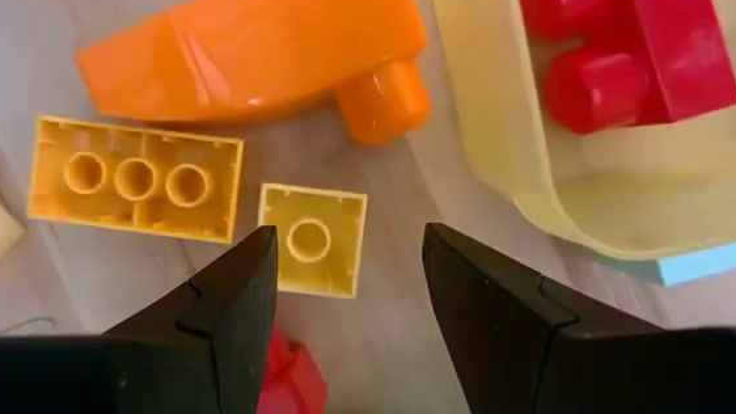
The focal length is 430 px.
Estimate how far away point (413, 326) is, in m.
0.154
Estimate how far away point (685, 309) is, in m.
0.152
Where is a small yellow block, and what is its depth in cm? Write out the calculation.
Location: (311, 240)
Endpoints: (303, 292), (314, 189)
Span in the image = √((314 − 303)² + (292 − 189)²) = 104 px
Actual span ≈ 3.3 cm
Depth = focal length × actual span / span in the image = 430 × 3.3 / 104 = 13.6 cm
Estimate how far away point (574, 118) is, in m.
0.133
